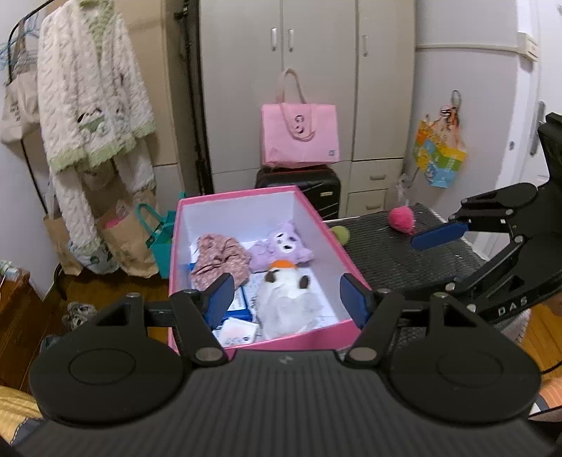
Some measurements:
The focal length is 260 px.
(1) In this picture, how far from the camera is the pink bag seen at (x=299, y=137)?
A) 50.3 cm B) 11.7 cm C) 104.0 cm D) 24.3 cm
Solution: C
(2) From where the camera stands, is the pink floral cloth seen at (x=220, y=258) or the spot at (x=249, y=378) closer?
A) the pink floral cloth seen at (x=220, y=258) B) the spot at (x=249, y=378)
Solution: B
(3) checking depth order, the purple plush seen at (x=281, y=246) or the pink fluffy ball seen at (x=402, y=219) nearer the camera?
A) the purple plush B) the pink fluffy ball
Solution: A
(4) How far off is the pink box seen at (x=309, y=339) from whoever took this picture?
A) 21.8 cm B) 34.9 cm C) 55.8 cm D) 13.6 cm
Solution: A
